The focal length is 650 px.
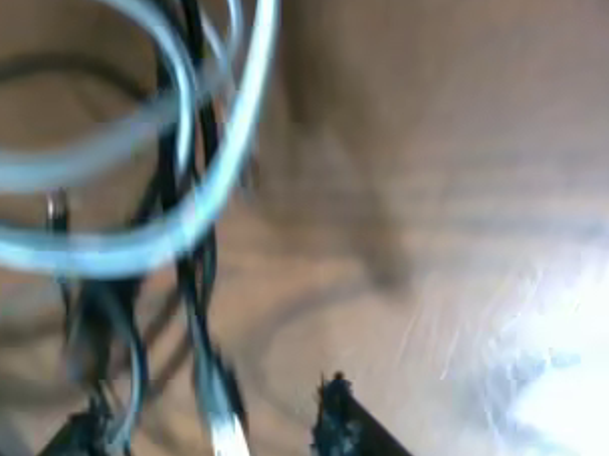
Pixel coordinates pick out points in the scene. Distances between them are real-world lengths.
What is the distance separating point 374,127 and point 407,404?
0.092 meters

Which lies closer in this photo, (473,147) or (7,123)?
(473,147)

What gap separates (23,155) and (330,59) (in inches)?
7.96

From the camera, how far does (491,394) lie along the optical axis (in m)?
0.207

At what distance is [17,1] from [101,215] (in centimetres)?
11.8

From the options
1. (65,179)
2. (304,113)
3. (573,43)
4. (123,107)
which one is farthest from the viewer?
(65,179)

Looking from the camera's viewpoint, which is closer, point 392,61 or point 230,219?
point 392,61

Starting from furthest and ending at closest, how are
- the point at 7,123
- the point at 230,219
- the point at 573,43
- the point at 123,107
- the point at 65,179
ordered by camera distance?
the point at 7,123 > the point at 65,179 > the point at 123,107 > the point at 230,219 > the point at 573,43

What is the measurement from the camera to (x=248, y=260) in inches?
9.96

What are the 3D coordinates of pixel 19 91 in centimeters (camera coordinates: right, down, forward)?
(-15.0, -7.2, 32.3)

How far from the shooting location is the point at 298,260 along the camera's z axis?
239mm

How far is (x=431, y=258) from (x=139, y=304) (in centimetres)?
15.1

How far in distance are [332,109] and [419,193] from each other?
39 mm

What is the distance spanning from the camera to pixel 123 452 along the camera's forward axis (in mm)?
338

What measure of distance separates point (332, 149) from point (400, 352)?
0.070 meters

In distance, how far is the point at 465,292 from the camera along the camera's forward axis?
0.204m

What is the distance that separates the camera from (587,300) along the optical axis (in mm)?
185

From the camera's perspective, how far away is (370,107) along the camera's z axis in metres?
0.209

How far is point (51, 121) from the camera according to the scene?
313mm

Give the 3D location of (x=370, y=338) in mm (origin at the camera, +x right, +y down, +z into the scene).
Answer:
(21, 37, 228)

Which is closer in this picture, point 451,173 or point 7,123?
point 451,173

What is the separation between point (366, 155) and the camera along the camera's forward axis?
21.3 cm

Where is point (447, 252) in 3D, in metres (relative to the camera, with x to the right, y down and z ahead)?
(0.041, 0.007, 0.205)
